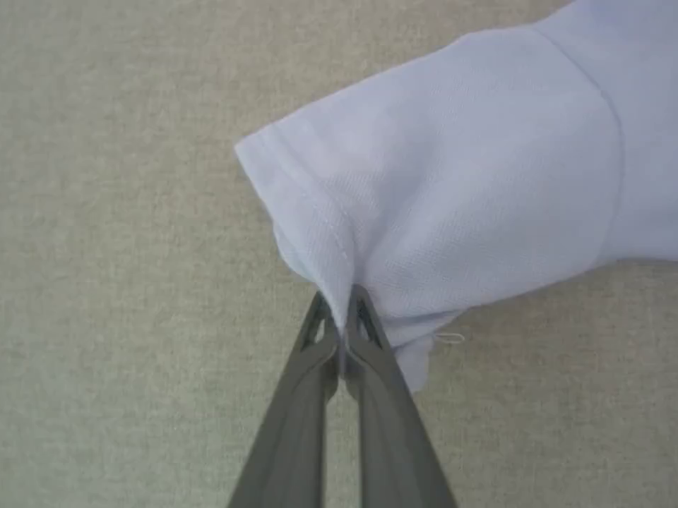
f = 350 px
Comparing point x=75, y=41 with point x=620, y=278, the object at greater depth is point x=75, y=41.
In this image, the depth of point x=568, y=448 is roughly 12.8 cm.
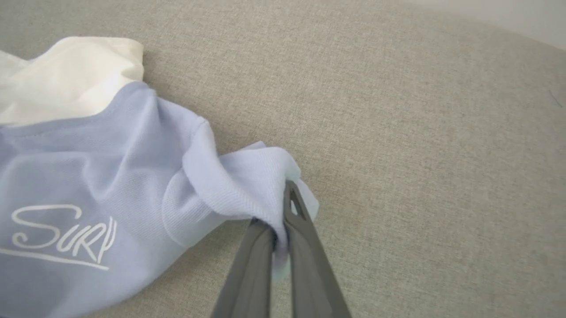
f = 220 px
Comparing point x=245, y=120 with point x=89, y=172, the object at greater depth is point x=245, y=120.
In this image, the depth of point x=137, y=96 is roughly 14.7 cm.
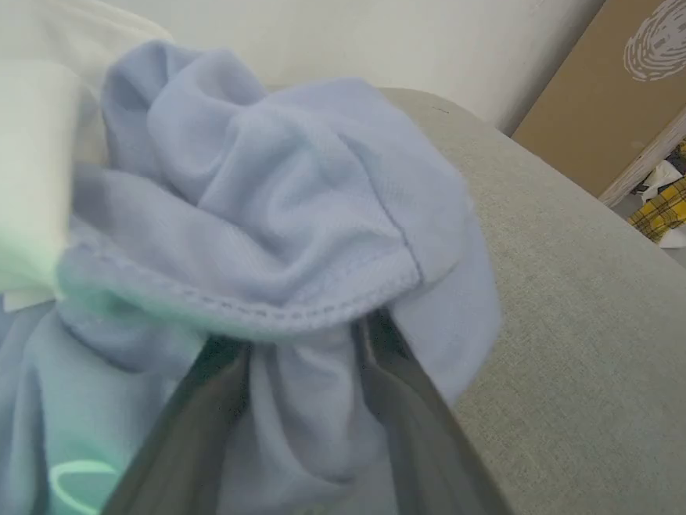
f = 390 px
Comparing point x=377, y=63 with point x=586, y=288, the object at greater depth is point x=377, y=63.
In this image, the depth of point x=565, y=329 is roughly 24.6 cm.
